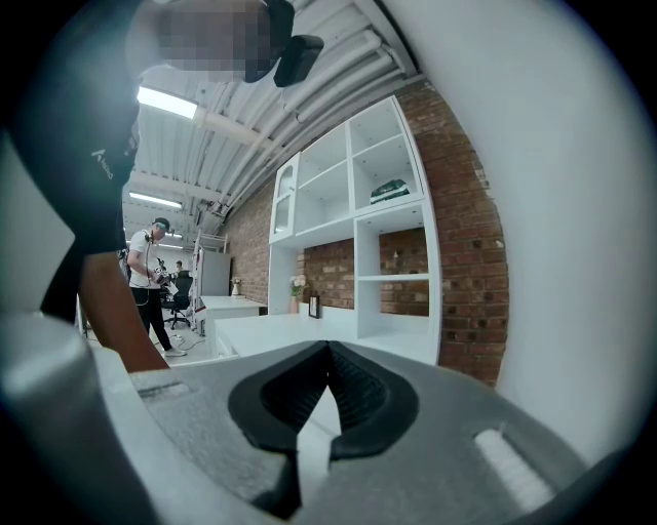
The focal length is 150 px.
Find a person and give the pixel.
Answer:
(148, 283)

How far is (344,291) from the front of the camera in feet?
3.371

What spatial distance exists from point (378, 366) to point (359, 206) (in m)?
0.686

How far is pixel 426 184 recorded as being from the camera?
0.458 metres

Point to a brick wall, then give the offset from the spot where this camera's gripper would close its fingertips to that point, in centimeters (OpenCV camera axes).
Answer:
(461, 246), offset (63.4, -12.0, 49.6)

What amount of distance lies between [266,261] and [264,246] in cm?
23.3

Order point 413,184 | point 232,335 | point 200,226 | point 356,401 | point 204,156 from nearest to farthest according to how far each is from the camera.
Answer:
point 356,401
point 232,335
point 413,184
point 204,156
point 200,226

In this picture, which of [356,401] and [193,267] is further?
[193,267]

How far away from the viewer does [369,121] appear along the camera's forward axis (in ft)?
2.377

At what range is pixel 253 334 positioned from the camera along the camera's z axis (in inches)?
24.43

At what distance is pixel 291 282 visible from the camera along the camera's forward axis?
1212 mm

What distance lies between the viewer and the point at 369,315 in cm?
65.1

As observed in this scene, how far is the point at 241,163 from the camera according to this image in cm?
179.3

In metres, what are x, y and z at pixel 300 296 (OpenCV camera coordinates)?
(-0.234, 0.295, 1.235)

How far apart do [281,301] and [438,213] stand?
117.0cm

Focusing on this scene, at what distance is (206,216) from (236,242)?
72.47 inches

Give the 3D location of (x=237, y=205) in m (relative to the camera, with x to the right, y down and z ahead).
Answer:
(-2.051, -1.245, 3.091)

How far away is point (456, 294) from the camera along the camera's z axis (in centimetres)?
59.5

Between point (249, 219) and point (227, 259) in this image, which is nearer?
point (249, 219)
